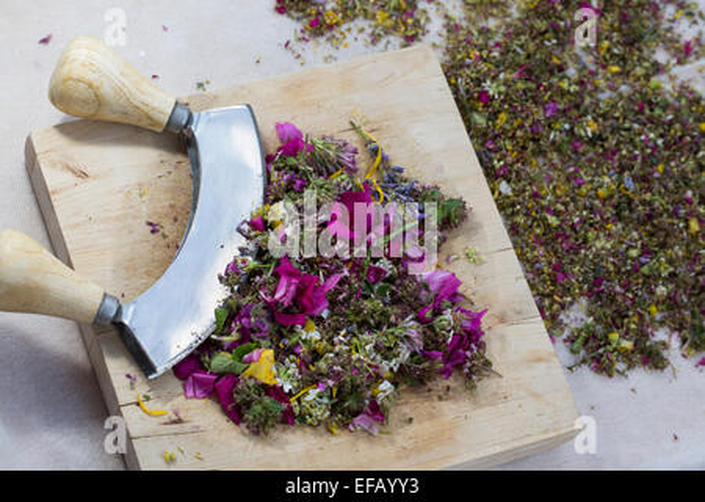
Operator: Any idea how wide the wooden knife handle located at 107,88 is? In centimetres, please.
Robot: 3.6 cm
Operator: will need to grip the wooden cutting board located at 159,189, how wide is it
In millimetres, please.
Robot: 252 mm
